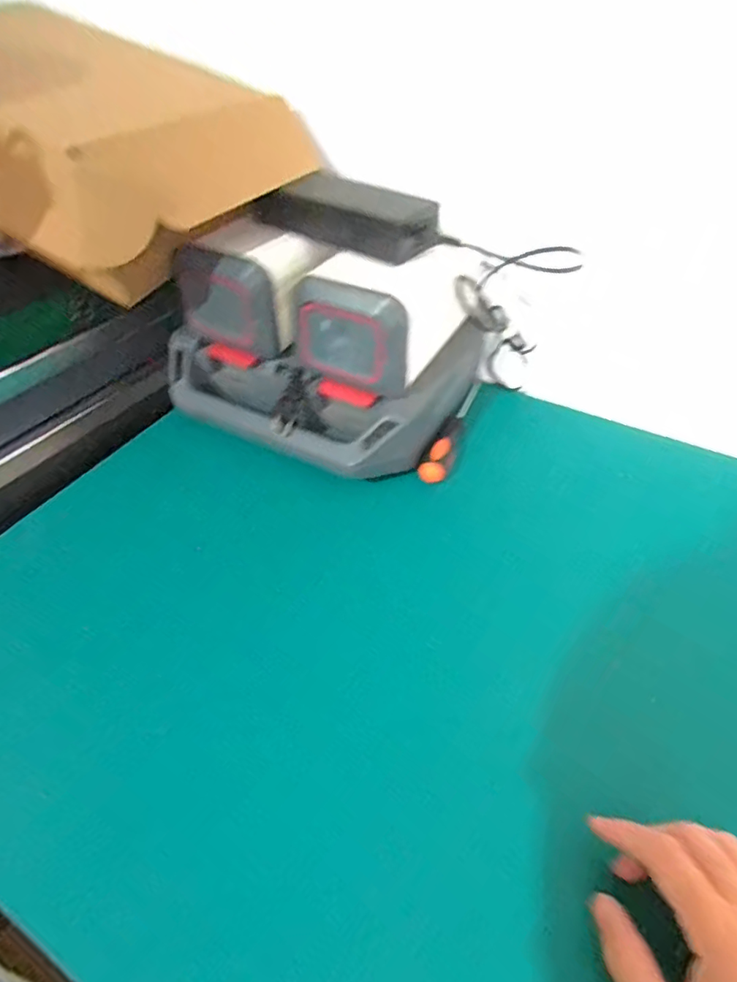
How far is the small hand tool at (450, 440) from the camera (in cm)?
55.1
